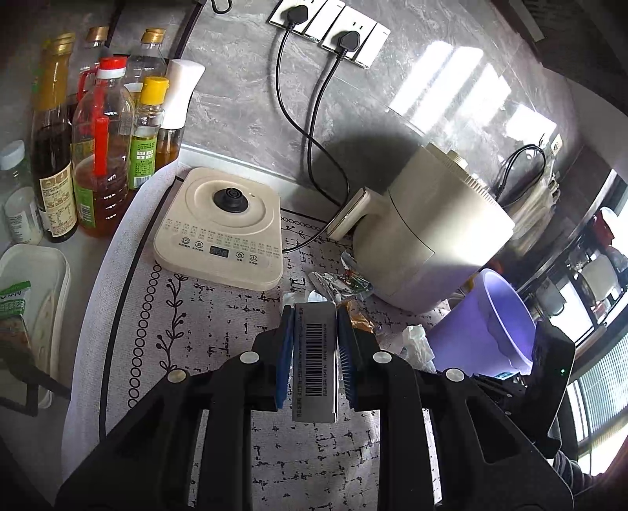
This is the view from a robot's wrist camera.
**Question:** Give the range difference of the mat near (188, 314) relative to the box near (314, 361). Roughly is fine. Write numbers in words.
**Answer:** five inches

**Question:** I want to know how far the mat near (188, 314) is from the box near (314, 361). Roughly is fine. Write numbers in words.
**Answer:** eight inches

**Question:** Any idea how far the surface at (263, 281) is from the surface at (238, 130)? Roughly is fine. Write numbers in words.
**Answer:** ten inches

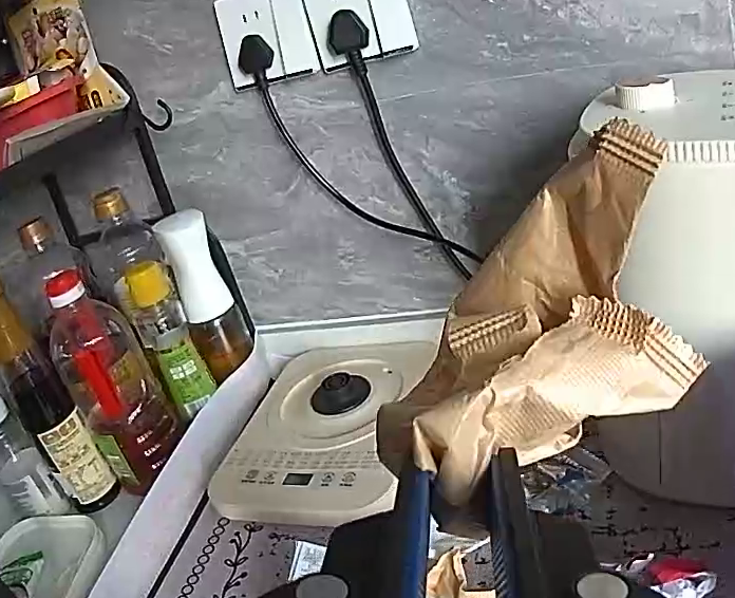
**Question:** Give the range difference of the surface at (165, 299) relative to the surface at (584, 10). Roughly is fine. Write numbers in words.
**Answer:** five inches

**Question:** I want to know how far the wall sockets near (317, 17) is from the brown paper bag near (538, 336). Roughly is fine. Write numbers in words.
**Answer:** eighteen inches

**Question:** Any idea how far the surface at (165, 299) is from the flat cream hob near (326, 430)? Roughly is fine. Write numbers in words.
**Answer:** eight inches

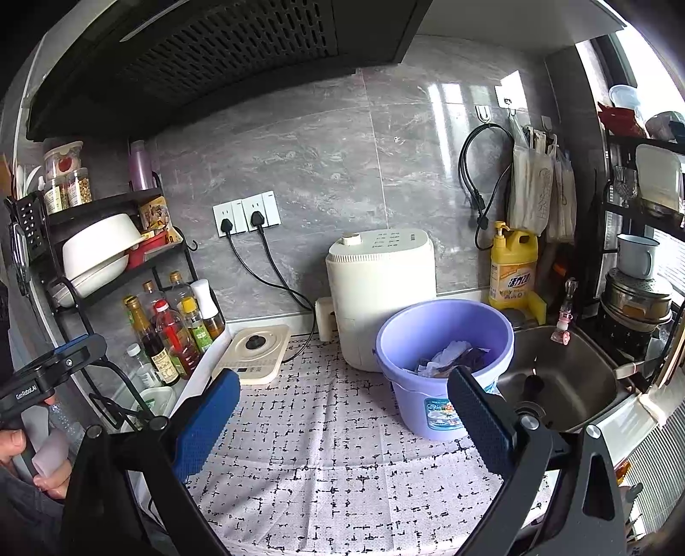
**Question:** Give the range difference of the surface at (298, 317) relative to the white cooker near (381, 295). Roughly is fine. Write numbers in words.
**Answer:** eleven inches

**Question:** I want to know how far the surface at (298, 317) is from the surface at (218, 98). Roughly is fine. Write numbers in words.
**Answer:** twenty-six inches

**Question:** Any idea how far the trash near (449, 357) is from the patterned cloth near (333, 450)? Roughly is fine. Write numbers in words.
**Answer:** nine inches

